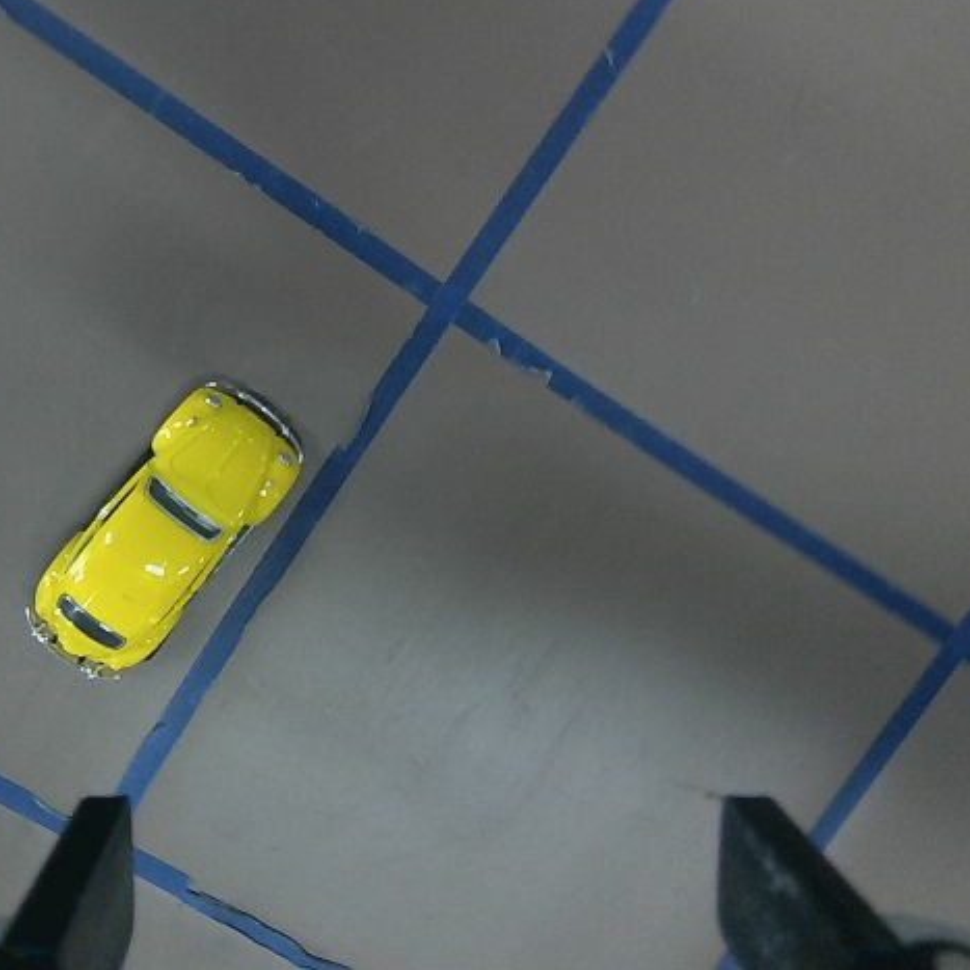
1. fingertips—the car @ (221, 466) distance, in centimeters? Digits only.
17.6
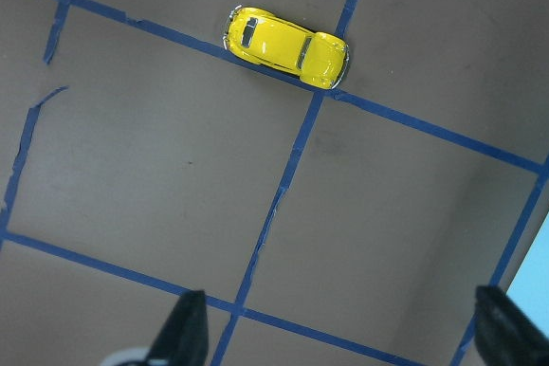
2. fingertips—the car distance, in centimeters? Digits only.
26.2
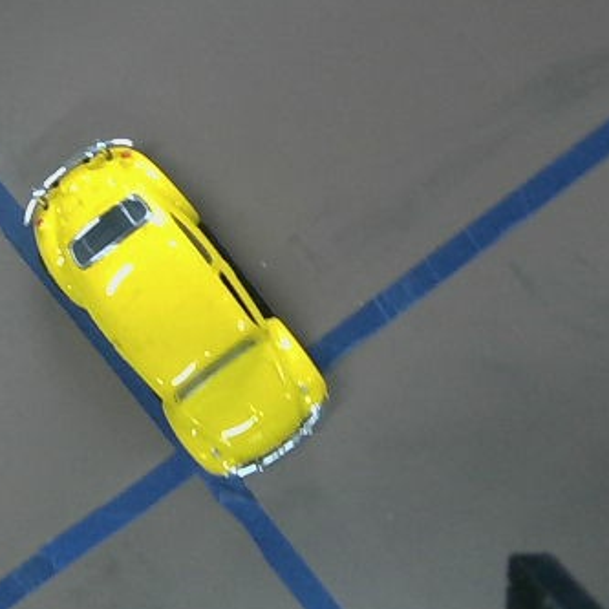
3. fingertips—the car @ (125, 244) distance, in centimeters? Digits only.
10.8
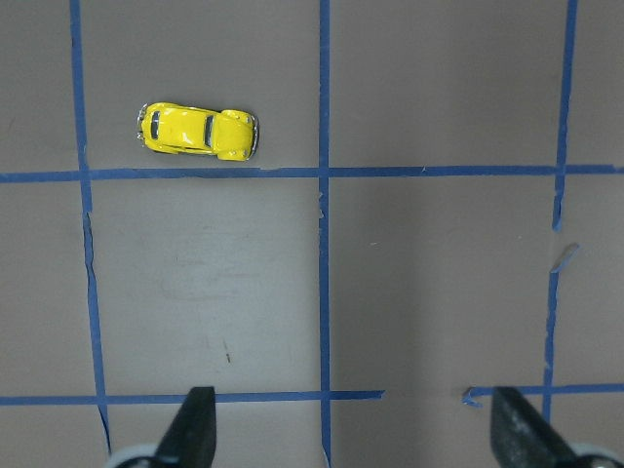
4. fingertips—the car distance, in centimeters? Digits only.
32.9
